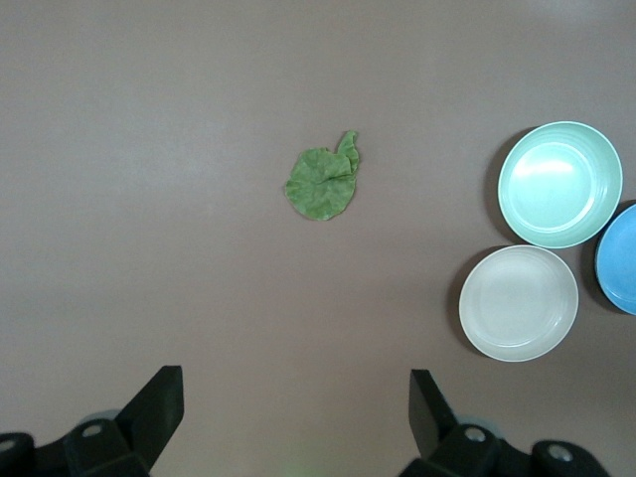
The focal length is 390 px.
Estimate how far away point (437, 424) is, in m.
0.114
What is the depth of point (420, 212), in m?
0.626
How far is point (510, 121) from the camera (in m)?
0.609
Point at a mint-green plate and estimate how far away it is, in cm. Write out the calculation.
Location: (561, 173)
Endpoints: (514, 231), (607, 138)
Apparent size = √((607 - 514)² + (231 - 138)²) = 132 px
Physical size ≈ 19.7 cm
Depth = focal length × physical size / apparent size = 390 × 19.7 / 132 = 58.2 cm
